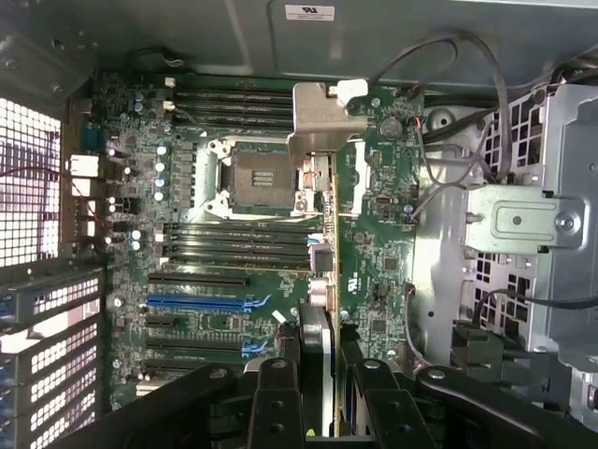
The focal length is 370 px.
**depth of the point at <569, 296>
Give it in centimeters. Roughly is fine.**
26 centimeters

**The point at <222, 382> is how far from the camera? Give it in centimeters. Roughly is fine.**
10 centimeters

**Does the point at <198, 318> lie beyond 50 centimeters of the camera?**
no

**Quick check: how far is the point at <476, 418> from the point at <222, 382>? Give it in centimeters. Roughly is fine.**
7 centimeters

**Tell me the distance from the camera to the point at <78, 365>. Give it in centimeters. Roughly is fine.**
30 centimeters

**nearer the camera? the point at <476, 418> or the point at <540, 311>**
the point at <476, 418>

